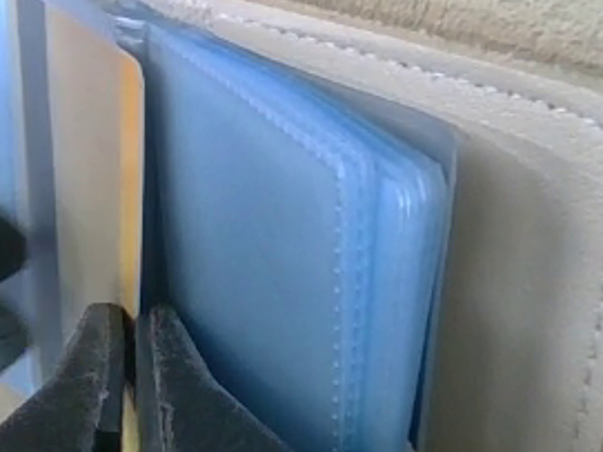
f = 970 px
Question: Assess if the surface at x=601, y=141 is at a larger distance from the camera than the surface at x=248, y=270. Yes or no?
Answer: no

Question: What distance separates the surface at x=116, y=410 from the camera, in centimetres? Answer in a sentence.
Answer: The surface at x=116, y=410 sits about 10.1 centimetres away.

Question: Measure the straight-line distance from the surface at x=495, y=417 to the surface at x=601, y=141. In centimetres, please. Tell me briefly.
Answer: Just about 3.4 centimetres.

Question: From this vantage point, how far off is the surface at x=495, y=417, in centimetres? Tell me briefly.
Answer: 10.8 centimetres or so.

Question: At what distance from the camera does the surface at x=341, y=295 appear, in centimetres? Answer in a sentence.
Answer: It's roughly 10.0 centimetres from the lens.

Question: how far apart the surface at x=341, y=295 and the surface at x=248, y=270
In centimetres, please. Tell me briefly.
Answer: Best guess: 1.9 centimetres.

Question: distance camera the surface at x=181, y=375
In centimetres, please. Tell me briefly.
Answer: About 10.8 centimetres from the camera.

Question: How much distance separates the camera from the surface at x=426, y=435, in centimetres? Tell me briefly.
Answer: Roughly 11.7 centimetres.

